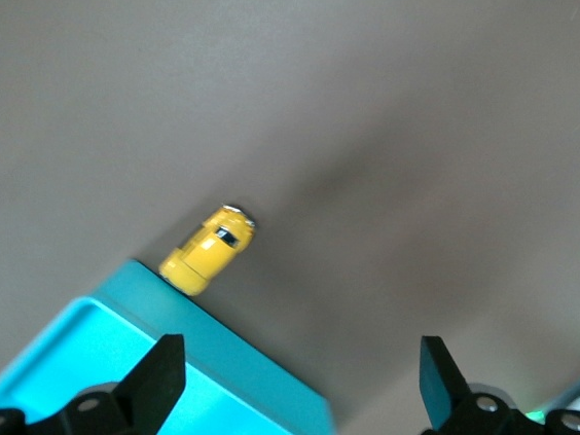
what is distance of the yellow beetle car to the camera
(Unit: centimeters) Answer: 39.9 centimeters
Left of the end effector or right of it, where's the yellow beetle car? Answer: left
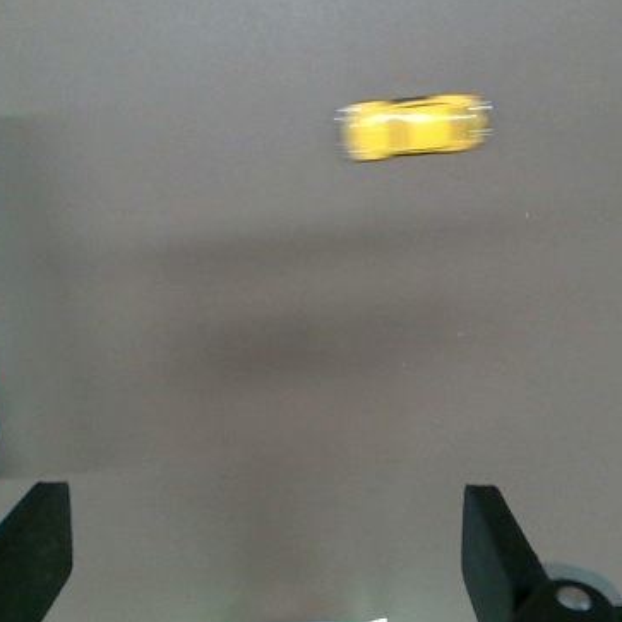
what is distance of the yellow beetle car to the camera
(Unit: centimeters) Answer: 55.0 centimeters
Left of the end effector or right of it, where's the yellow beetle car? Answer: right
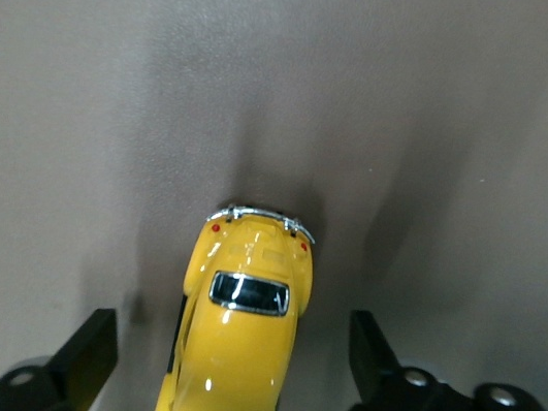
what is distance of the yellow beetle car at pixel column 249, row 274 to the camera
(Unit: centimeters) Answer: 12.5 centimeters
